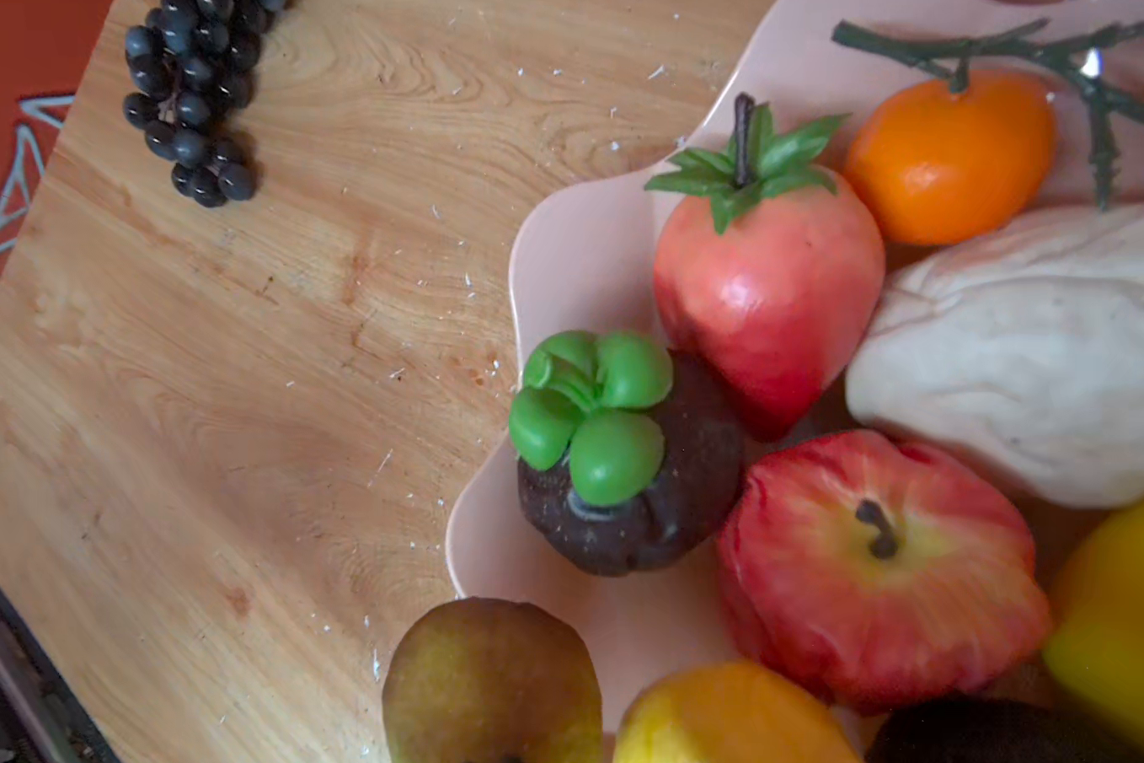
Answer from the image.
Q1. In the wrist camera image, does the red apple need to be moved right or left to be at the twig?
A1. right

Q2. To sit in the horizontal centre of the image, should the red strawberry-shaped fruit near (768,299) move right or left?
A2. left

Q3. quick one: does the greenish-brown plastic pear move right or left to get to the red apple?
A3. right

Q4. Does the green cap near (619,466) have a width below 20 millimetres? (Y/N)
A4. N

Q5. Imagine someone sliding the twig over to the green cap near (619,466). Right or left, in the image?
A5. left

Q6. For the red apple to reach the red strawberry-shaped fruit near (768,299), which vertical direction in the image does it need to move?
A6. up

